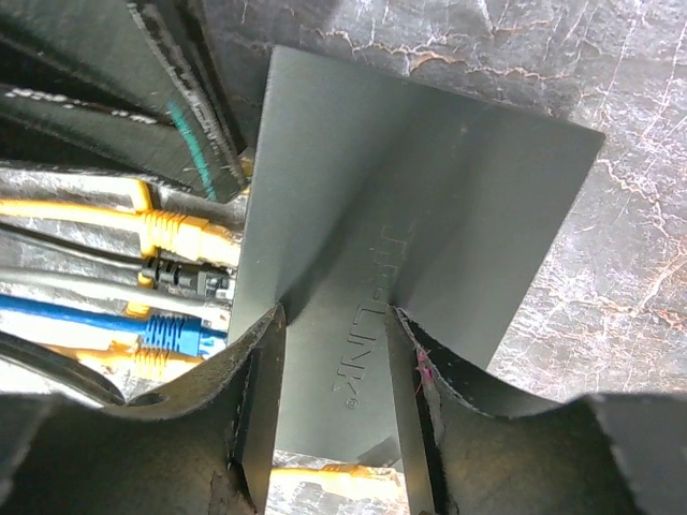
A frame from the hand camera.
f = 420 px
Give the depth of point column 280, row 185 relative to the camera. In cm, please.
13.1 cm.
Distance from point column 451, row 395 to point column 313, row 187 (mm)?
Best guess: 79 mm.
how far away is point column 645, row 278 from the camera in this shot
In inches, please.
Its depth is about 6.7 in.
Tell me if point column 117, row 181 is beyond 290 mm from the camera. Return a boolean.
false
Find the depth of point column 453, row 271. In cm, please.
About 14.3 cm from the camera.
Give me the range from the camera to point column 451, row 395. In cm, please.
Estimated at 7.3 cm.
